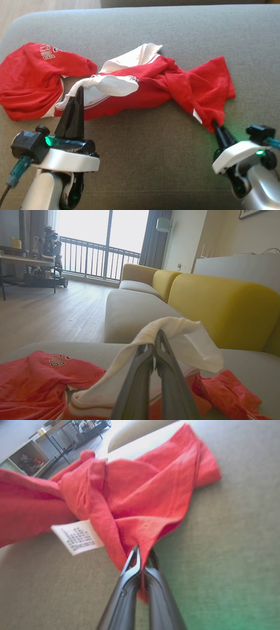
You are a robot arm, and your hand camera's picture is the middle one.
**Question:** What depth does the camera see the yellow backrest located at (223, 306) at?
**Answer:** 75.1 centimeters

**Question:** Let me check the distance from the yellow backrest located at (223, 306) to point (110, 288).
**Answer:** 265.8 centimeters

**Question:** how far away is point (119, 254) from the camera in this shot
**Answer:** 322.6 centimeters

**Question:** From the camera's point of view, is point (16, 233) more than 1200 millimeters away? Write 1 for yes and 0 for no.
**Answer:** 1

